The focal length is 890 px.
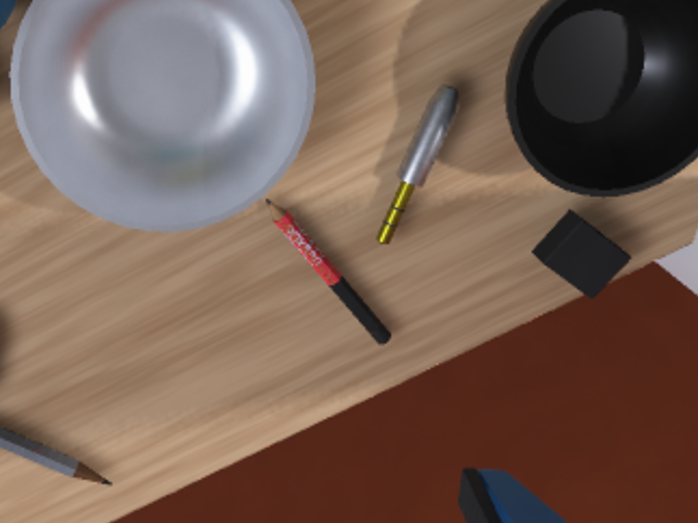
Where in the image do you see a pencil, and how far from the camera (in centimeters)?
(329, 273), 39.3 centimeters

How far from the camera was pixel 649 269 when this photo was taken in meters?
0.99

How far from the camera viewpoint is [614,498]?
2.482 feet

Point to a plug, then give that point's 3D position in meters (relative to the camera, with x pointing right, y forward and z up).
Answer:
[422, 154], at (0.029, 0.373, 0.044)

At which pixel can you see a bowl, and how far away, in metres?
(163, 81), 0.348 metres

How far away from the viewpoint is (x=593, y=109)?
1.273 feet

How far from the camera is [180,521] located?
960 millimetres

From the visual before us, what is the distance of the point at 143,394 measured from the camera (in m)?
0.41

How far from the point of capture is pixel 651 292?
0.95 m

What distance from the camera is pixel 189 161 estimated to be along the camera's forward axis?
0.36 meters

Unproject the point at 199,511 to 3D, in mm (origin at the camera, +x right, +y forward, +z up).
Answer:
(-164, 962, -273)

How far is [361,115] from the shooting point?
0.37 metres
